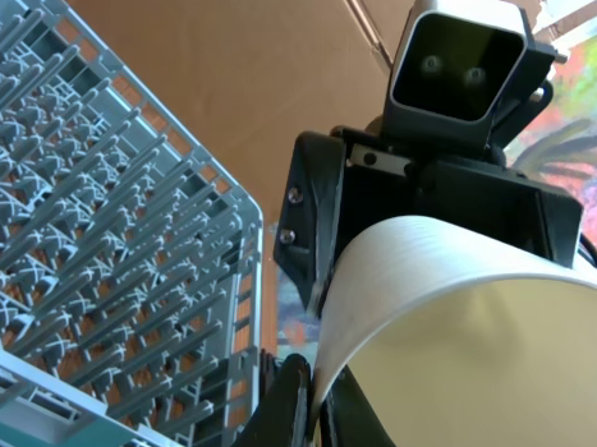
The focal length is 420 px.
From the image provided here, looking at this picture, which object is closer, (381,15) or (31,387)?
(31,387)

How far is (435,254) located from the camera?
8.8 centimetres

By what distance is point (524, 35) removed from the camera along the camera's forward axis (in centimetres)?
15.1

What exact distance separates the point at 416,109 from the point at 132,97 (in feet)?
1.878

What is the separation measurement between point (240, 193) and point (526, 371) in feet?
2.144

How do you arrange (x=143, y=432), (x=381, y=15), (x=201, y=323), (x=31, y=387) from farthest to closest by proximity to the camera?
(x=381, y=15) → (x=201, y=323) → (x=143, y=432) → (x=31, y=387)

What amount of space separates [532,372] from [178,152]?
650mm

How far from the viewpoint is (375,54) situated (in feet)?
2.711

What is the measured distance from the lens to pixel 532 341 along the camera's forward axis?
11.4 cm

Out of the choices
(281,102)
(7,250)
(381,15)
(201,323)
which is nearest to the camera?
(7,250)

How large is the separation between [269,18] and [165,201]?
410 mm

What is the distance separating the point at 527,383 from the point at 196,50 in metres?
0.820

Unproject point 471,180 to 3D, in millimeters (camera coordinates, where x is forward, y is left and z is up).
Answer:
(179, -76, 19)

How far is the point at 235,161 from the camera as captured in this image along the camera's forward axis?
35.92 inches

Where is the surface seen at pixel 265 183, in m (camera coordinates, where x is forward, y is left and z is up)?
(0.948, 0.075, 0.091)

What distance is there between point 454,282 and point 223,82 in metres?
0.830

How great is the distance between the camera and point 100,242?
48.4 centimetres

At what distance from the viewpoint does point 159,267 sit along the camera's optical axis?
557 mm

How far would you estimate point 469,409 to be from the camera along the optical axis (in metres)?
0.119

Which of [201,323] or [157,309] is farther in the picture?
[201,323]

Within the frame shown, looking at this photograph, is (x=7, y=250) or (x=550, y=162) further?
(x=550, y=162)

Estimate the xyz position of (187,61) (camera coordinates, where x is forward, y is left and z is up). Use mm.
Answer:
(803, 213, 310)

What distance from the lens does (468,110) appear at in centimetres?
17.4
